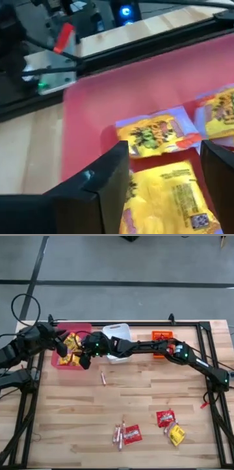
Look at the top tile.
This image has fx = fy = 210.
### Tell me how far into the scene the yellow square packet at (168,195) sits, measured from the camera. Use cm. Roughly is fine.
15 centimeters

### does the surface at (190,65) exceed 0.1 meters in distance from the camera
Yes

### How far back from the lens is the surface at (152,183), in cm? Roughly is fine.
16 centimeters

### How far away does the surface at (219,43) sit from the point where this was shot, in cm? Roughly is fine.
21 centimeters

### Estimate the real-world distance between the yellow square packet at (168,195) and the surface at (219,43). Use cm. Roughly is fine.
16 centimeters

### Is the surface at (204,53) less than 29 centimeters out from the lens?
Yes

